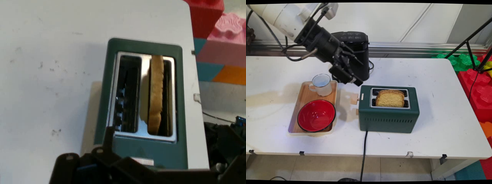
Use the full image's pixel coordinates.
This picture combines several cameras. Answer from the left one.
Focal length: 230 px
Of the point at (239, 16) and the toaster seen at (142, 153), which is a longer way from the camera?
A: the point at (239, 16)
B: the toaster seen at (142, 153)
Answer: A: the point at (239, 16)
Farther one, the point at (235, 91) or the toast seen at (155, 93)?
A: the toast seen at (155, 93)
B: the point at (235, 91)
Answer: B: the point at (235, 91)
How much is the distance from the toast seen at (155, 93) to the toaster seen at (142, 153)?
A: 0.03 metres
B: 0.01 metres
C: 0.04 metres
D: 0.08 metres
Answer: D: 0.08 metres
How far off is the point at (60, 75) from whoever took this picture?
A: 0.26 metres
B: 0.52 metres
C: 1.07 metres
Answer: B: 0.52 metres
